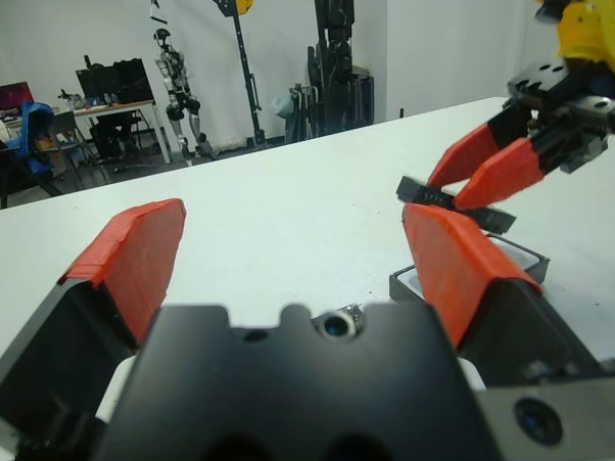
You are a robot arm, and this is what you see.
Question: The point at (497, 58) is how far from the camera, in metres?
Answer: Somewhere near 2.042 metres.

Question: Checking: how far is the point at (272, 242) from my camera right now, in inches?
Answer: Close to 12.4 inches.

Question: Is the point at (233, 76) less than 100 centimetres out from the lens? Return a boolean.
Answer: false

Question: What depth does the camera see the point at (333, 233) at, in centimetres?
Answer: Looks like 32.2 centimetres.

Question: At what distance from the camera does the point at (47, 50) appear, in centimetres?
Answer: Estimated at 275.5 centimetres.

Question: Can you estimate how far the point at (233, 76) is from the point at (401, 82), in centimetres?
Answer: Straight line: 128.3 centimetres.

